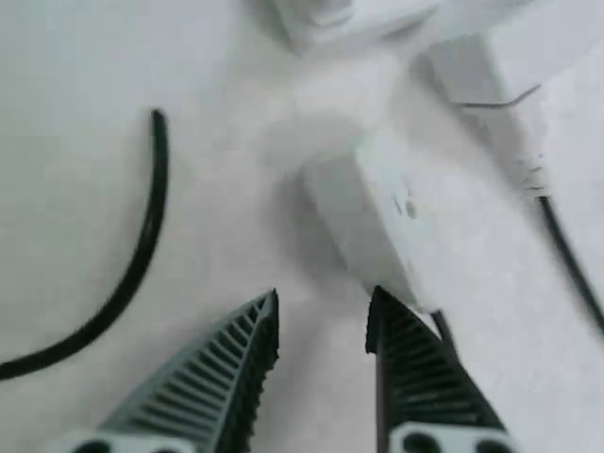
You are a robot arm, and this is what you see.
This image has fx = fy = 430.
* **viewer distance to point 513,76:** 0.109m
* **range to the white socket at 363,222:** 0.118m
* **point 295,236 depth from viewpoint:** 0.129m
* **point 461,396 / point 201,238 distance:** 0.079m
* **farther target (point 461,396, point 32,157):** point 32,157
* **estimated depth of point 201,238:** 0.125m
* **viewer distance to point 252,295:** 0.129m
